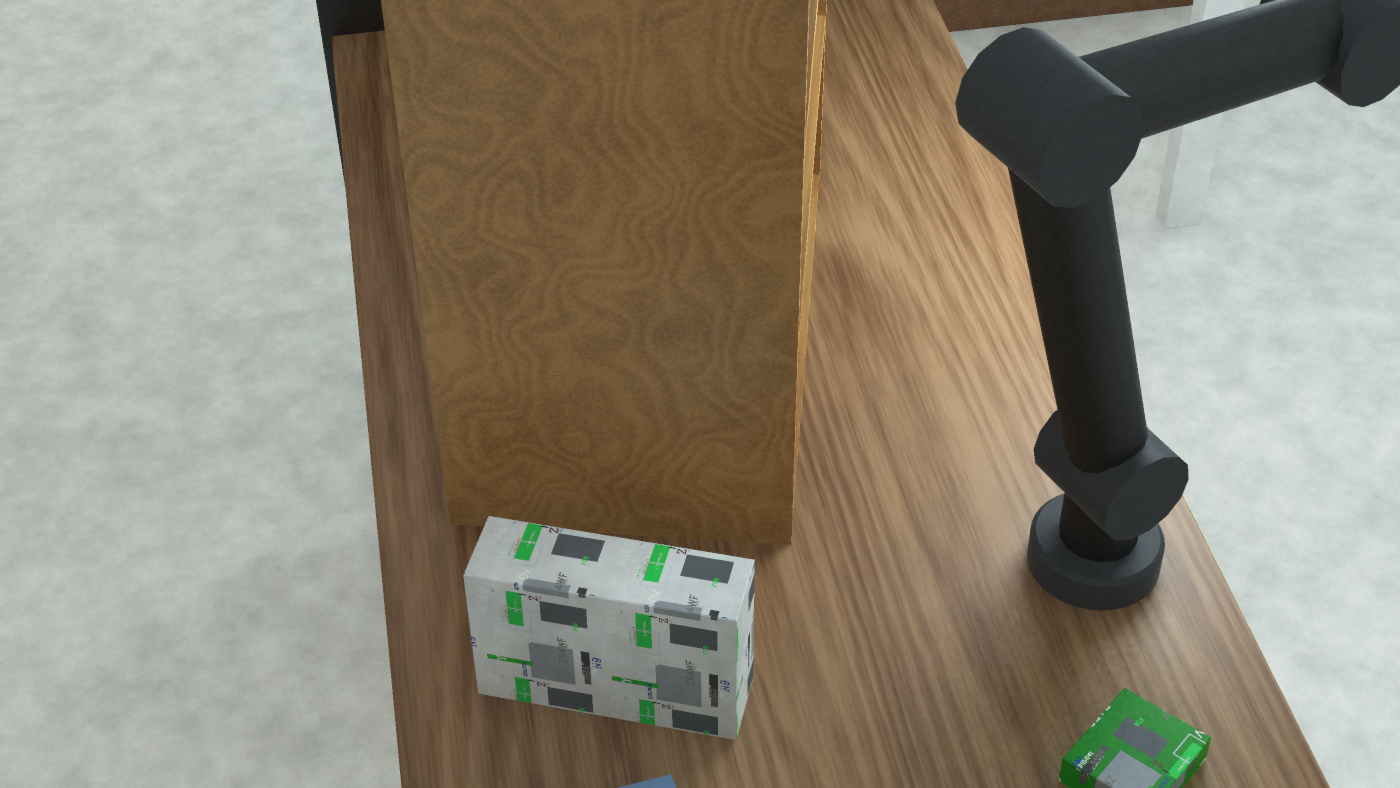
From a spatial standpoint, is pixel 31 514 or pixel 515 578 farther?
pixel 31 514

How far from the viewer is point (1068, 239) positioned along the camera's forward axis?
1.294m

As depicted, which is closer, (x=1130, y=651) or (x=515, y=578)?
(x=515, y=578)

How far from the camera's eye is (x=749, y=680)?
4.929ft

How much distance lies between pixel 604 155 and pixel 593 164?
1.1cm

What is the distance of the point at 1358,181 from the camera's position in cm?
321.1

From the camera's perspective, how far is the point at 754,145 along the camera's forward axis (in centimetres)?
136.3

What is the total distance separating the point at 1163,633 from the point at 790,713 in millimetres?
296

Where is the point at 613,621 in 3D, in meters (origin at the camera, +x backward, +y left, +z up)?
(-1.421, 0.060, -0.158)

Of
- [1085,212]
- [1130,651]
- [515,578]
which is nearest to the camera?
[1085,212]

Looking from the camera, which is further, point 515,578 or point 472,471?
point 472,471

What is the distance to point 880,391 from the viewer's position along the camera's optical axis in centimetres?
175.4

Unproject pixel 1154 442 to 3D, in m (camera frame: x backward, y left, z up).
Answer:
(-1.495, -0.333, -0.036)

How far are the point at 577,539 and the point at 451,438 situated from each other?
179 millimetres

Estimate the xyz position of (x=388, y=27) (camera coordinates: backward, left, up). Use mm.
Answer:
(-1326, 203, 238)

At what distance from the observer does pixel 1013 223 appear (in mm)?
1925

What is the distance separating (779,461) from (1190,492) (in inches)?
50.95

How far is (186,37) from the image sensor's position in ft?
11.634

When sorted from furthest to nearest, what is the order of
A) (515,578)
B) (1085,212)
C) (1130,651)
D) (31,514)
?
1. (31,514)
2. (1130,651)
3. (515,578)
4. (1085,212)

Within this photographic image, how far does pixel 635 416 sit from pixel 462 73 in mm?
320

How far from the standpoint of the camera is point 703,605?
1.401m

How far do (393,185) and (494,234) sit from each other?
57.1cm

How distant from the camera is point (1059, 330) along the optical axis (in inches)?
54.00
